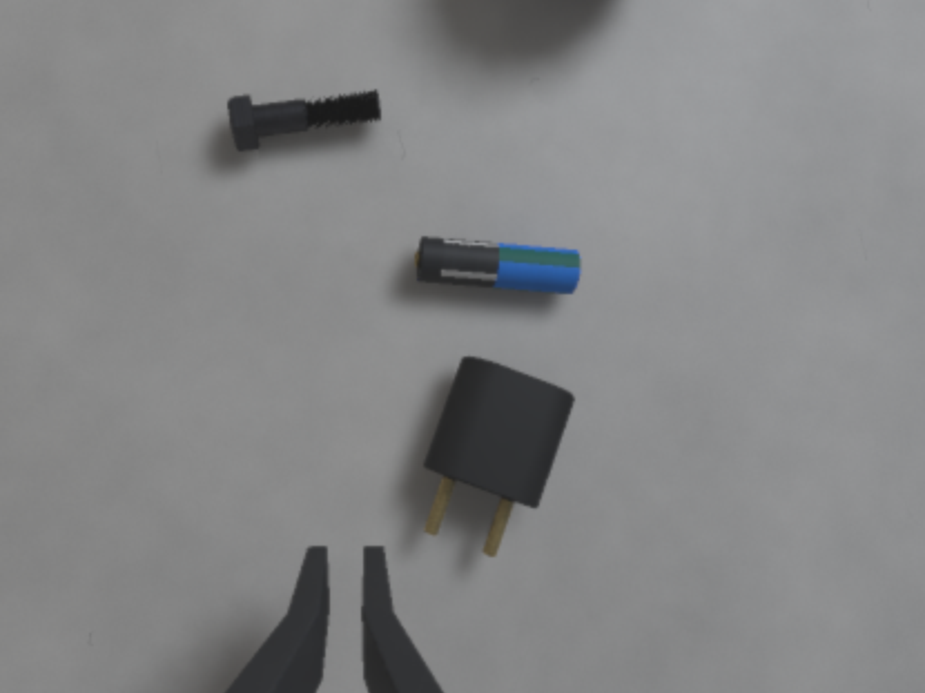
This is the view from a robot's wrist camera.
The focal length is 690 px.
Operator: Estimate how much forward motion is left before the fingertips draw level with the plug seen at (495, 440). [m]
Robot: Approx. 0.031 m.
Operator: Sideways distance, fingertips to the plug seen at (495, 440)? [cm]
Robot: Close to 4.3 cm right.
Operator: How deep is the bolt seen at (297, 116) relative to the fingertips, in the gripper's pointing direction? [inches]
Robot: Roughly 3.0 in ahead of the tips.
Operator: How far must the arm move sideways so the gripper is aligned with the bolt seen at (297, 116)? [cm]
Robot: Roughly 1.7 cm left for the bolt seen at (297, 116).
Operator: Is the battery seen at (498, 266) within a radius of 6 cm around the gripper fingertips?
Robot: Nope.
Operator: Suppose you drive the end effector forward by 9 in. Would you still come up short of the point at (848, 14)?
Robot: Nope.
